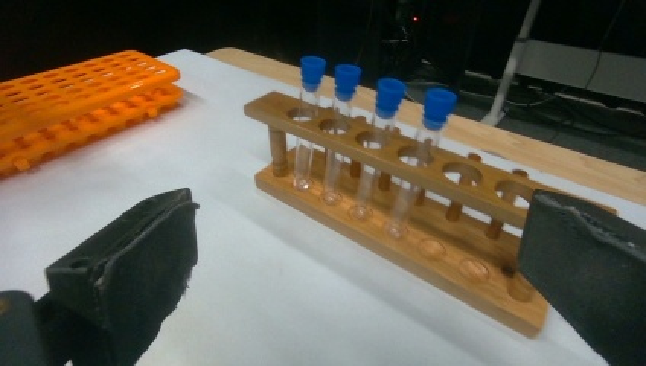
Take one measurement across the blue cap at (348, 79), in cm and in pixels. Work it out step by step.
True span ~ 2.3 cm
Opposite edges: (348, 64), (348, 99)
Span in the image = 99 - 64 = 35 px
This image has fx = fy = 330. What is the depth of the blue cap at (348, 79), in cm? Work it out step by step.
Depth = focal length * true span / span in the image = 330 * 2.3 / 35 = 21.7 cm
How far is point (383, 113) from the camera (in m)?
0.196
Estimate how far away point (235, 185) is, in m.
0.316
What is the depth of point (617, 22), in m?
1.397
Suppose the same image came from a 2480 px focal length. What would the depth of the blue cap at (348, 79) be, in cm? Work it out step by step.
Depth = focal length * true span / span in the image = 2480 * 2.3 / 35 = 163.0 cm
